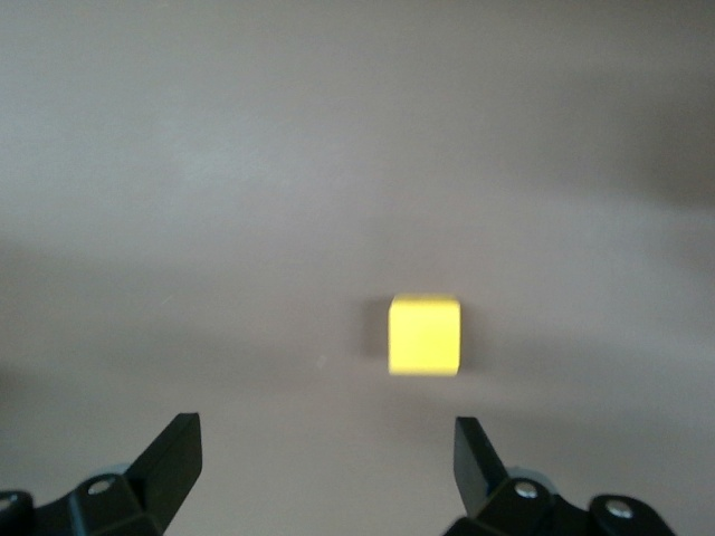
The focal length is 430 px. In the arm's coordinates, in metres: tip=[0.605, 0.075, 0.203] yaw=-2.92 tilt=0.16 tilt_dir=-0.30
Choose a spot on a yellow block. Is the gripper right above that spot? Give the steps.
Yellow block: at (426, 336)
Where the gripper would land: (379, 332)
Error right in the picture ≈ 0.038 m
Error up in the picture ≈ 0.007 m
Picture right, in the arm's axes = (cos(yaw), sin(yaw)) = (cos(-2.92), sin(-2.92)) = (-0.976, -0.220)
Picture up, in the arm's axes = (-sin(yaw), cos(yaw)) = (0.220, -0.976)
Move = error right · picture right + error up · picture up = 0.038 · (-0.976, -0.220) + 0.007 · (0.220, -0.976) = (-0.036, -0.015) m
New position = tip + move = (0.605, 0.075) + (-0.036, -0.015) = (0.569, 0.060) m
Length of the move = √((-0.036)² + (-0.015)²) = 0.039 m
Lined up (within 0.02 m)? 0.039 ≥ 0.02, so no
